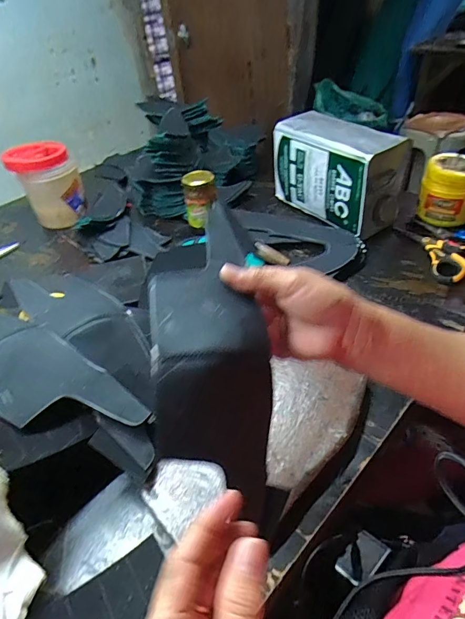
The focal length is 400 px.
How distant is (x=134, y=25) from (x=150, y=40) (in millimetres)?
965

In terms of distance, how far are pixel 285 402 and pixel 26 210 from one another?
30.69 inches

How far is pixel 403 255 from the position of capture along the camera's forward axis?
66.5cm

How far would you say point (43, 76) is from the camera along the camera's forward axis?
1.36 meters

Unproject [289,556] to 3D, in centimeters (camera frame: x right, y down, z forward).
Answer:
(5.0, 21.7, 35.3)

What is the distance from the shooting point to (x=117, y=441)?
0.39 m

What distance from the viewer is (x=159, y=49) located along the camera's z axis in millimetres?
2343

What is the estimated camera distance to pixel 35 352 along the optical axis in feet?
1.33

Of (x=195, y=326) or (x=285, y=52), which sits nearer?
(x=195, y=326)

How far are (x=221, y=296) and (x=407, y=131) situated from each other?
5.151ft

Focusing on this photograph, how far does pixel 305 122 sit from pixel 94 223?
433mm

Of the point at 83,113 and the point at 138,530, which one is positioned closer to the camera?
the point at 138,530

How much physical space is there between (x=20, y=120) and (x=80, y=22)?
0.41 metres

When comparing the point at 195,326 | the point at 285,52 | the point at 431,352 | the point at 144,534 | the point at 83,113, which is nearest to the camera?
the point at 195,326

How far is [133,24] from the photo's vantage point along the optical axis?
154.4cm

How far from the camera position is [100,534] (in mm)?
383

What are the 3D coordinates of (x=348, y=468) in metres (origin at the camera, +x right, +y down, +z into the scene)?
(0.118, 0.162, 0.410)

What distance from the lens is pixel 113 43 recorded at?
4.974 ft

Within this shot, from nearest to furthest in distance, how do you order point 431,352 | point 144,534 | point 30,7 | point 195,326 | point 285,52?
point 195,326 → point 431,352 → point 144,534 → point 30,7 → point 285,52

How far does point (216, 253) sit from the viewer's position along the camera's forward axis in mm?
348

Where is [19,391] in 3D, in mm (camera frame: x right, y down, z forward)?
(-205, 79, 388)

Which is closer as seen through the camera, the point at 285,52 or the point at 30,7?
the point at 30,7

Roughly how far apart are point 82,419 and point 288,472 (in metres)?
0.21
